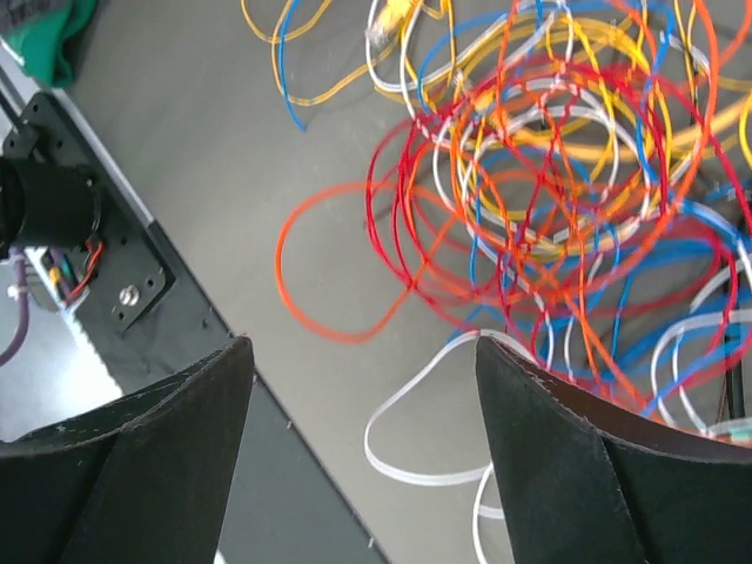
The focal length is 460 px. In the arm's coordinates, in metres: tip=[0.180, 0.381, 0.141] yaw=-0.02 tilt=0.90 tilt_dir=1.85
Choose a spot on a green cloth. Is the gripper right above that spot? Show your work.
Green cloth: at (38, 41)
Where the gripper would land: (444, 316)
Gap right in the image ≈ -0.295 m
Gap up in the image ≈ 0.192 m
Image right, in the arm's axes = (cos(yaw), sin(yaw)) = (cos(-0.02), sin(-0.02)) = (1.000, -0.020)
Image up, in the arm's axes = (-sin(yaw), cos(yaw)) = (0.020, 1.000)
Move = gap right × image right + gap up × image up = -0.295 × (1.000, -0.020) + 0.192 × (0.020, 1.000) = (-0.291, 0.198) m
New position = tip + move = (0.180, 0.381) + (-0.291, 0.198) = (-0.111, 0.579) m
Distance to move = √((-0.291)² + 0.198²) = 0.352 m
Lined up (within 0.02 m)? 0.352 ≥ 0.02, so no
